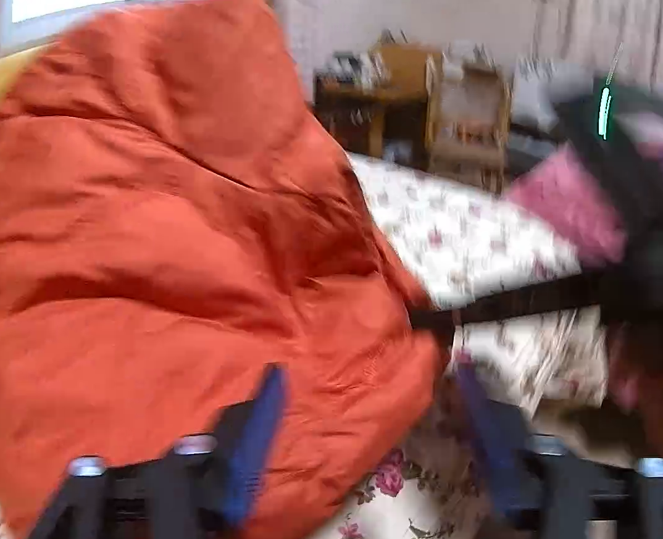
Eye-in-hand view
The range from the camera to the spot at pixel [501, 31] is 7 ft.
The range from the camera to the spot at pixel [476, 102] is 6 ft.
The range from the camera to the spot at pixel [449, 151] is 6 ft.
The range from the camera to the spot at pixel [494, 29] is 7 ft.
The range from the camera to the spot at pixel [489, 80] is 7 ft.
